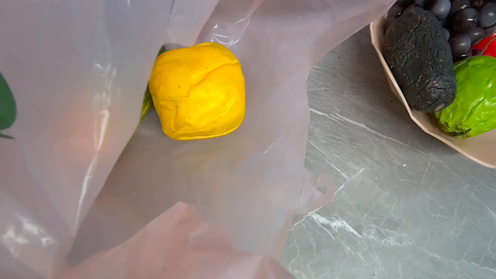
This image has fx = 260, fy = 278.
Operator: Need the closer of the lime-green fruit seen at column 488, row 84 and the yellow fruit seen at column 197, row 79 to the camera.
Robot: the yellow fruit
Operator: Would the yellow fruit seen at column 197, row 79 make it through a 5 centimetres-wide passage?
Robot: no
